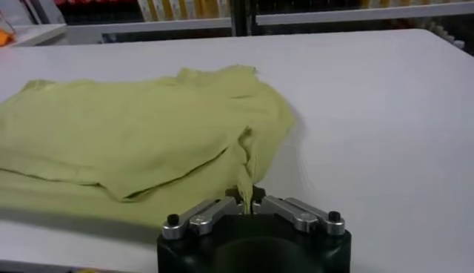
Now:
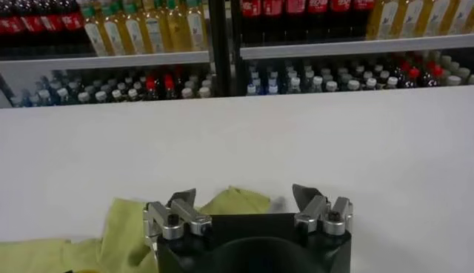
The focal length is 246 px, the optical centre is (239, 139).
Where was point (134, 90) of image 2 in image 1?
hidden
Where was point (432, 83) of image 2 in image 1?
hidden
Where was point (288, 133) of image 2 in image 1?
[272, 51]
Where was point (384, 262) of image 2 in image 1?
[301, 89]
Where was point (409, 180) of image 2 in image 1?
[329, 67]
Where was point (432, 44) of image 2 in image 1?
[419, 12]
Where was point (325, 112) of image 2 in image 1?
[298, 43]
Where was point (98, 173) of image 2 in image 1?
[167, 67]
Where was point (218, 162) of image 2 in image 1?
[231, 62]
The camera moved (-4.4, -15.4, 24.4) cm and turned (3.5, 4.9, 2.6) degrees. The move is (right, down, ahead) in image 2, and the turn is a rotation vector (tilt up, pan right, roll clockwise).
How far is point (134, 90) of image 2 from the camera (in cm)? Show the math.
In image 1: hidden, so can't triangulate
Estimated depth ≈ 97.7 cm
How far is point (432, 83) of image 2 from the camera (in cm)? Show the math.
In image 1: hidden, so can't triangulate
Estimated depth ≈ 88.6 cm
